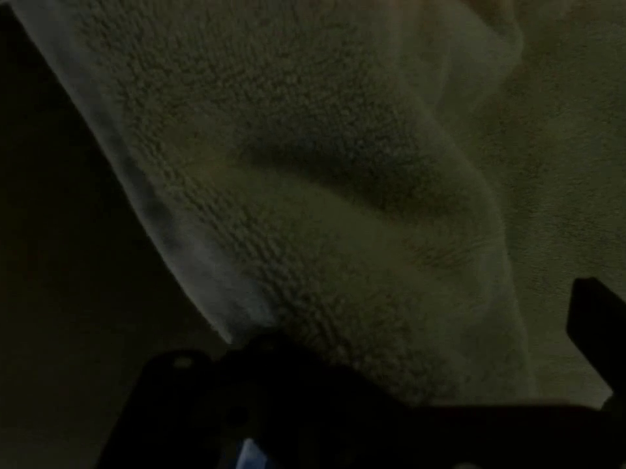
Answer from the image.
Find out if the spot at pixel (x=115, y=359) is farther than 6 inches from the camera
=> Yes
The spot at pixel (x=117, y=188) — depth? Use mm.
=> Approx. 216 millimeters
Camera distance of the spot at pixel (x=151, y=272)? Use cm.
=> Approx. 23.6 centimeters
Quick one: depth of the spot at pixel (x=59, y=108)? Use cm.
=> Approx. 19.8 centimeters
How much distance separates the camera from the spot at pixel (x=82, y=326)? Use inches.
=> Approx. 9.1 inches
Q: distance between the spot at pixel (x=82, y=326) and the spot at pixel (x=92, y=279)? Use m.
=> Approx. 0.024 meters
